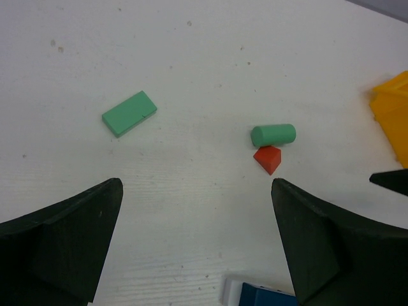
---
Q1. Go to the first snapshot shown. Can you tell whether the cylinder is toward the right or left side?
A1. right

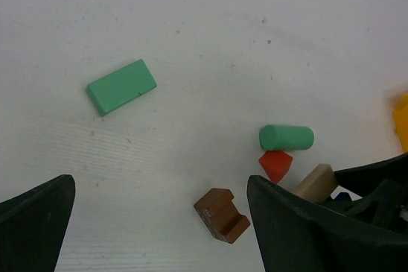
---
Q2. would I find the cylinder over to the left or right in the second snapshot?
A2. right

